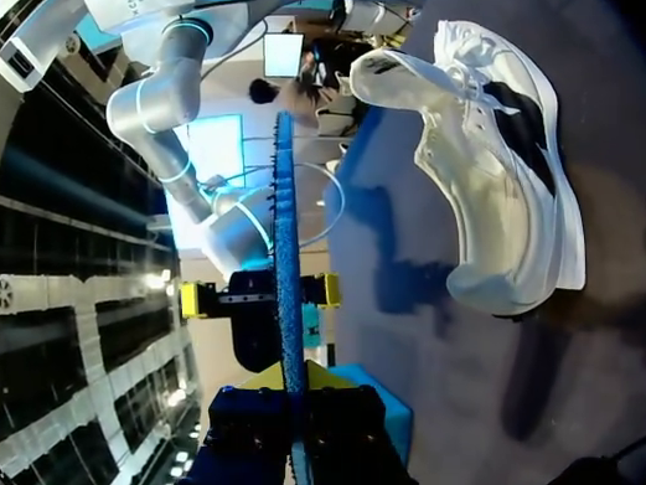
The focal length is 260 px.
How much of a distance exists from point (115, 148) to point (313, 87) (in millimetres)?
5138

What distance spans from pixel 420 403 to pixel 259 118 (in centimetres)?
241.4

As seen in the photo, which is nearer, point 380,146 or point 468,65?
point 468,65

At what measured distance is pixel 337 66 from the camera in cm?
187.4

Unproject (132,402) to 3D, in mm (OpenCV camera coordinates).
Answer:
(-4274, 3596, 3925)

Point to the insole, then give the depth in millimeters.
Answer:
(290, 268), 80 millimeters

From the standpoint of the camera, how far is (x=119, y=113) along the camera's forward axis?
0.333m

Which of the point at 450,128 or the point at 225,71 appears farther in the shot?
the point at 225,71

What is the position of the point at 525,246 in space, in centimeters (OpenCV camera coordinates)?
(12.6, 0.0, 12.7)

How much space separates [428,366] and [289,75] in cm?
275.7

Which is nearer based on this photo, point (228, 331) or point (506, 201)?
point (506, 201)

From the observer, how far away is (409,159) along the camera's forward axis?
0.419 metres

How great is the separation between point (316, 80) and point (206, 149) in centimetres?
108.0

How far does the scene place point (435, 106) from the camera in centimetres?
18.3

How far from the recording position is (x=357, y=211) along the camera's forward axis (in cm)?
71.7

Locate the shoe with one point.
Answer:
[500, 168]

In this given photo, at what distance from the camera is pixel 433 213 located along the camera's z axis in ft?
1.200

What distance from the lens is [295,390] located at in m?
0.076

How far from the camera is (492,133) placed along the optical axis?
0.429 feet
